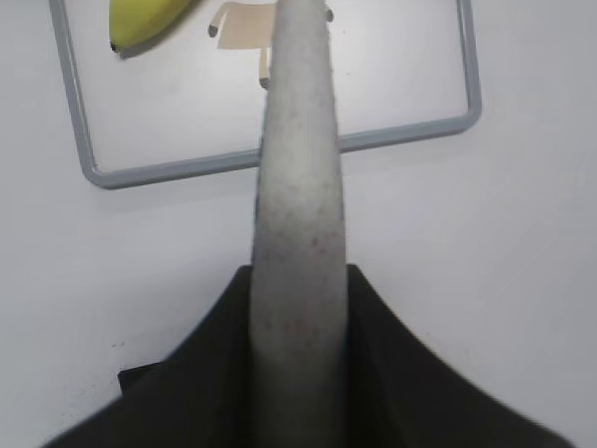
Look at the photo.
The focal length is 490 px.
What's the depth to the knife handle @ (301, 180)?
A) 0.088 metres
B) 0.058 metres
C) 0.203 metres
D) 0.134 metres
A
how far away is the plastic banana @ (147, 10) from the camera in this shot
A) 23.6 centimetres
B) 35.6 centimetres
A
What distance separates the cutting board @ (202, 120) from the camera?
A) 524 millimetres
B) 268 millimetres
B
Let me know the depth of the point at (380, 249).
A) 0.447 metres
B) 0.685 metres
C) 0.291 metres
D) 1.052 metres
C
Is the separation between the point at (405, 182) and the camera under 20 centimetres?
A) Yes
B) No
B
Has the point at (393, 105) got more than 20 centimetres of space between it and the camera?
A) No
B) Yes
B
